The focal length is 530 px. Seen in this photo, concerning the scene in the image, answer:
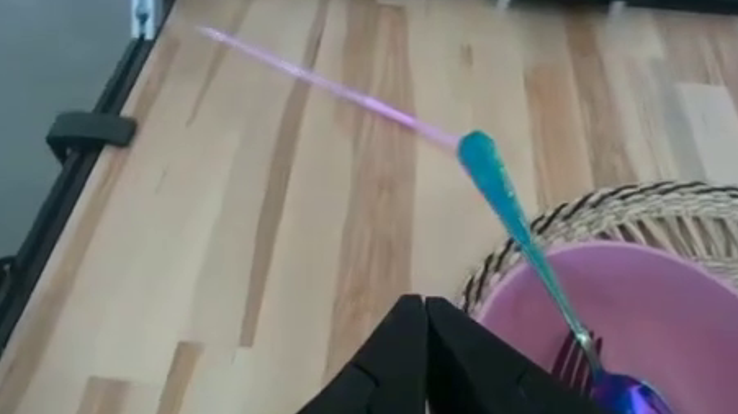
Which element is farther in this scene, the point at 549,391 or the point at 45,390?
the point at 45,390

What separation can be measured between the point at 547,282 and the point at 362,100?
0.774 feet

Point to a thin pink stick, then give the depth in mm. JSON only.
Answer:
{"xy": [326, 85], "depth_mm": 446}

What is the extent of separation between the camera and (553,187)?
0.386 m

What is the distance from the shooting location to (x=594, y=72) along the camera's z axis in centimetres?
46.1

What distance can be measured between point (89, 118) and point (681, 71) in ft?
1.626

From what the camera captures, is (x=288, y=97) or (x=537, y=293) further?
(x=288, y=97)

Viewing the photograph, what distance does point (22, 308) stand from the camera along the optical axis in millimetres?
324

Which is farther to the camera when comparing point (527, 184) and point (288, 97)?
point (288, 97)

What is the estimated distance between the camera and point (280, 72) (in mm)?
455

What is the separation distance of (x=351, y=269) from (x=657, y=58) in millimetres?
347

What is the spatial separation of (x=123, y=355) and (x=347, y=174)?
18.9 centimetres

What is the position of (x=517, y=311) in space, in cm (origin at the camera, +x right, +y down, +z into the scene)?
(7.6, 5.4, 26.8)

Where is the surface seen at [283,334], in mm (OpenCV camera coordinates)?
(-51, 77, 316)

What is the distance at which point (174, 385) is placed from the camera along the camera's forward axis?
298 mm

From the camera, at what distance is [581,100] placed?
1.445 ft

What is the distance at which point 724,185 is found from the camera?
0.388 meters

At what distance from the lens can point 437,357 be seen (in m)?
0.084
